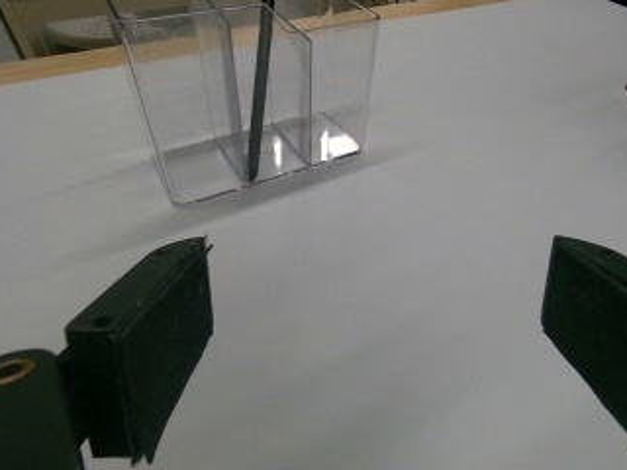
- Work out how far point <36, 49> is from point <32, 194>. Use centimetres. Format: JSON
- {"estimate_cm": 132.6}
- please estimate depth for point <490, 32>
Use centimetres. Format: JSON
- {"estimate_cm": 44.0}
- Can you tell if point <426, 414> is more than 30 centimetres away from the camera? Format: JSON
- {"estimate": false}
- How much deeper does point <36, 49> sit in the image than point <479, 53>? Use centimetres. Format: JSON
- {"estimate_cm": 87.8}
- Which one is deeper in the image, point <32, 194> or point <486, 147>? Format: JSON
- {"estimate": "point <486, 147>"}
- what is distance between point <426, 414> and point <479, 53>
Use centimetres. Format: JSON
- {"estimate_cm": 36.2}
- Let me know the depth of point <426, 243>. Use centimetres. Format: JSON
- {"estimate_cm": 22.6}
